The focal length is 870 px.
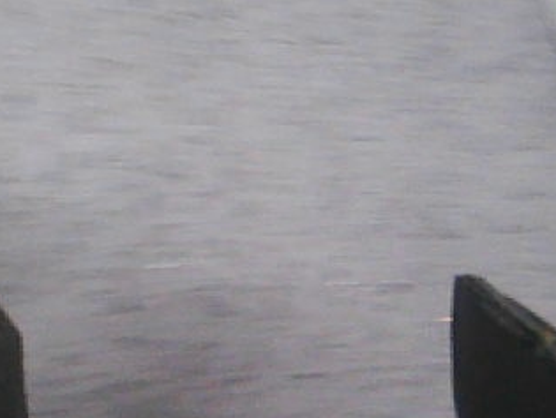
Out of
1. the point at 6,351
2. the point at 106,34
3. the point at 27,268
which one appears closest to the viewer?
the point at 6,351

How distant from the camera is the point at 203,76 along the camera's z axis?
212 mm

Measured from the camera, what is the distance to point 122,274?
0.625 ft

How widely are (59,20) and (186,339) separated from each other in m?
0.079

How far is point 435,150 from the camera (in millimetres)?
236

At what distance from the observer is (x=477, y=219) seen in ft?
0.773

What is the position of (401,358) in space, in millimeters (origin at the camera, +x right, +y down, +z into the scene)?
(30, 36, 215)

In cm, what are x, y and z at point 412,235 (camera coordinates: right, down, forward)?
(3.4, 0.7, 22.5)

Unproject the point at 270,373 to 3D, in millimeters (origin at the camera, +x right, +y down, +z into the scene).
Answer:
(-2, 37, 199)

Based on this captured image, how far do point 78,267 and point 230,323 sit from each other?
0.037 metres

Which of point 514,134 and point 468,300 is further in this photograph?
point 514,134

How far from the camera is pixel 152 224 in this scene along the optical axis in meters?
0.196

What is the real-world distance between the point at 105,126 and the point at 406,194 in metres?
0.081

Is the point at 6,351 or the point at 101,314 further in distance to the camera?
the point at 101,314

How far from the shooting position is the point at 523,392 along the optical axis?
98mm

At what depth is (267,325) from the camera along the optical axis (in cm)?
20.2

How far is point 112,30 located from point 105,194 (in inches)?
1.62

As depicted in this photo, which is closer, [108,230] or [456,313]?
[456,313]

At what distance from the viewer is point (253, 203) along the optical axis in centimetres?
20.8

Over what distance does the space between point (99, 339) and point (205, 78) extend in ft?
0.225

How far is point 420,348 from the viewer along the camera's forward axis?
21.8cm

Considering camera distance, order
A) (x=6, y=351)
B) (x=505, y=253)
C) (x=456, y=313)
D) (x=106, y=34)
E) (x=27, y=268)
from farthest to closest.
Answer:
1. (x=505, y=253)
2. (x=106, y=34)
3. (x=27, y=268)
4. (x=456, y=313)
5. (x=6, y=351)

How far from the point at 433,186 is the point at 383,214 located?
18mm
